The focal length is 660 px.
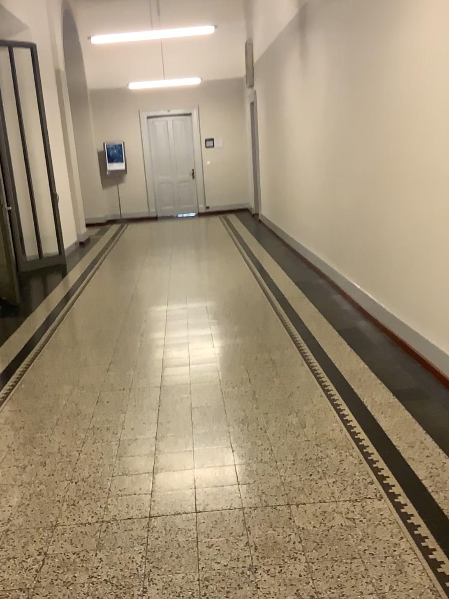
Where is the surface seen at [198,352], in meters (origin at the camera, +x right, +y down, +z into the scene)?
(-0.20, 0.40, 4.98)

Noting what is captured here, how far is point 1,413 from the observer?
4.01m

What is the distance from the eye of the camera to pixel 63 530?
272 centimetres

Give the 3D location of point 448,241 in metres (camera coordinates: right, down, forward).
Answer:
(1.30, -0.34, 3.85)

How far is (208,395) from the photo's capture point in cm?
412

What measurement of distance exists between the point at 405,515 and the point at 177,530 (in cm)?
93

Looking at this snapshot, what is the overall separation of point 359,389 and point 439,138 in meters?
1.56

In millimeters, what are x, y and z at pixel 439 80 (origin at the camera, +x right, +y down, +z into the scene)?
(1231, -1254, 3838)

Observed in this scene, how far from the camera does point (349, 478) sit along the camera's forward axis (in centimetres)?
301

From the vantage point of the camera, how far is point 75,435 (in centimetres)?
365

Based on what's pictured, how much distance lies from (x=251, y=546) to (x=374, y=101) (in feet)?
11.9

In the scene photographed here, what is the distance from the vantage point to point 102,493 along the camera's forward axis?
118 inches

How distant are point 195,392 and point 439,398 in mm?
1469

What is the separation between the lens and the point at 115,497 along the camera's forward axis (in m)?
2.97

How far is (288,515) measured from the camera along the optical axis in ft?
8.98

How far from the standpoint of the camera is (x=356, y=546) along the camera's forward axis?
2493mm
